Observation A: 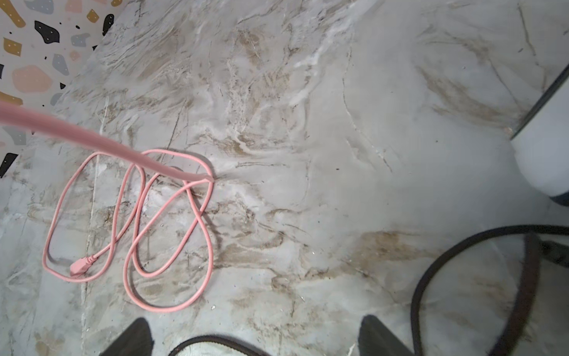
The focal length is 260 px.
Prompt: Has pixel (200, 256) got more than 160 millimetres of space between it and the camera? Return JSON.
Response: {"answer": true}

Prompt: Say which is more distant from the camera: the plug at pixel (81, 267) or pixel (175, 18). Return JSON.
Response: {"answer": "pixel (175, 18)"}

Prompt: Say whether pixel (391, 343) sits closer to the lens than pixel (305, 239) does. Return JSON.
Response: {"answer": true}

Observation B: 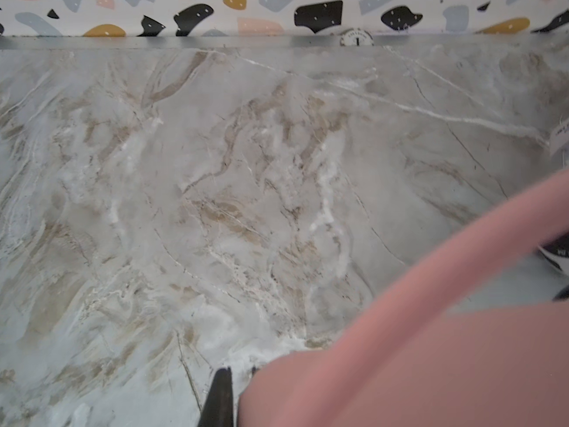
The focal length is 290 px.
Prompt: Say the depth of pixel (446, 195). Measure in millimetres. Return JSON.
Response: {"answer_mm": 311}

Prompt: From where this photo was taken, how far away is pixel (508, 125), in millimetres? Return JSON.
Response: {"answer_mm": 347}

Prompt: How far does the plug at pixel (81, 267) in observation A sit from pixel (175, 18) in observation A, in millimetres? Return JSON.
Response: {"answer_mm": 372}

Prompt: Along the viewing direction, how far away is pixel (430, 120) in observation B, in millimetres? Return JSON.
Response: {"answer_mm": 337}

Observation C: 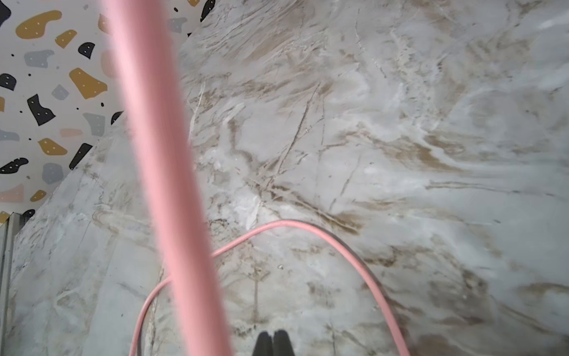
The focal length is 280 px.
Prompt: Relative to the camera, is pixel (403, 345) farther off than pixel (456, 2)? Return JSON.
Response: {"answer": false}

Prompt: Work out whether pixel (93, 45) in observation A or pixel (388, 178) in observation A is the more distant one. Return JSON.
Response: {"answer": "pixel (93, 45) in observation A"}

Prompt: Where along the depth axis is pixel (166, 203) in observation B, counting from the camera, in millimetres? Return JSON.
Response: {"answer_mm": 269}

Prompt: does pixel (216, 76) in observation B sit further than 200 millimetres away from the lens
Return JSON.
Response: {"answer": true}

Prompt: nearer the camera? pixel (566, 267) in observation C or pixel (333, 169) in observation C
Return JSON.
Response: {"answer": "pixel (566, 267) in observation C"}

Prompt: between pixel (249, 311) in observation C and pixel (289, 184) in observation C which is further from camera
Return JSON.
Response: {"answer": "pixel (289, 184) in observation C"}

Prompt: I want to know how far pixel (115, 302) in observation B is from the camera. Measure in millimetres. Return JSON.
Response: {"answer_mm": 237}

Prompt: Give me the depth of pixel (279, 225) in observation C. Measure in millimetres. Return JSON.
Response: {"answer_mm": 200}

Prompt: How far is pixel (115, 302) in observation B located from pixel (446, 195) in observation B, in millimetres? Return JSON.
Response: {"answer_mm": 323}

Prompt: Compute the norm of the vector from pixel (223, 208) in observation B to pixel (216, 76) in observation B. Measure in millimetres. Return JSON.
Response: {"answer_mm": 145}

